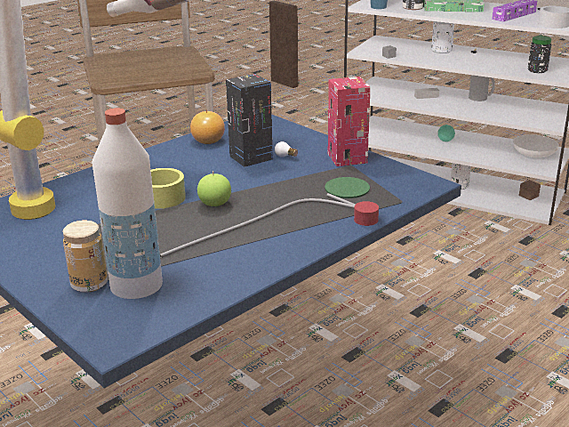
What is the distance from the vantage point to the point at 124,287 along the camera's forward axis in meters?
1.273

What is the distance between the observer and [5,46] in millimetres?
1397

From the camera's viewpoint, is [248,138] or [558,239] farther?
[558,239]

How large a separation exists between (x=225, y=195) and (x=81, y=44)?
11.870 feet

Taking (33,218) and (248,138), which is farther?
(248,138)

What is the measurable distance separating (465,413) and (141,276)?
994 mm

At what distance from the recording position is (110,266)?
126.8cm

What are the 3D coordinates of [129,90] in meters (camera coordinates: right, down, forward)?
(-0.539, -0.428, 2.698)

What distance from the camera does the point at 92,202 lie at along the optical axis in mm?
1596

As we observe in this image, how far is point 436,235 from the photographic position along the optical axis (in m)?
2.657

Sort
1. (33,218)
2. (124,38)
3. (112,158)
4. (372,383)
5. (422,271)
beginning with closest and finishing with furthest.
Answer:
(112,158), (33,218), (372,383), (422,271), (124,38)

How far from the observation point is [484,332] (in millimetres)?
2174

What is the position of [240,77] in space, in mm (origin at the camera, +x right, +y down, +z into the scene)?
(-97, -299, 1710)

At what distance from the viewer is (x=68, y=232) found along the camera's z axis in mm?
1259

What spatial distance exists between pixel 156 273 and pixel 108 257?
0.084 meters

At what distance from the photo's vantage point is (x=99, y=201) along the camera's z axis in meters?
1.219

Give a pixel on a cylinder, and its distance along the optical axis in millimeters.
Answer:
[366,213], 1479 millimeters

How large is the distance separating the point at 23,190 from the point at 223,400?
755 millimetres
